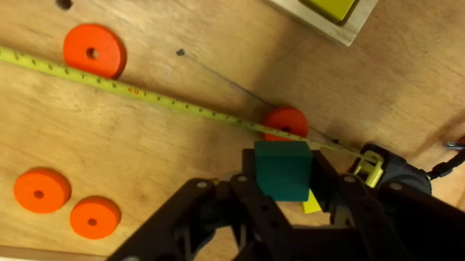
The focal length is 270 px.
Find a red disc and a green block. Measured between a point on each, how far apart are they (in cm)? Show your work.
Red disc: at (289, 121), depth ~ 20.3 cm
Green block: at (283, 173), depth ~ 15.4 cm
Offset in the image plane ~ 3.5 cm
Depth offset = 20.3 - 15.4 = 4.9 cm
Straight-line distance = sqrt(offset in the image plane**2 + depth offset**2) = sqrt(3.5**2 + 4.9**2) = 6.0 cm
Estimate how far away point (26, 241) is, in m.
0.228
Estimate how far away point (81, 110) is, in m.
0.193
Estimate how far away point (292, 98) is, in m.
0.208
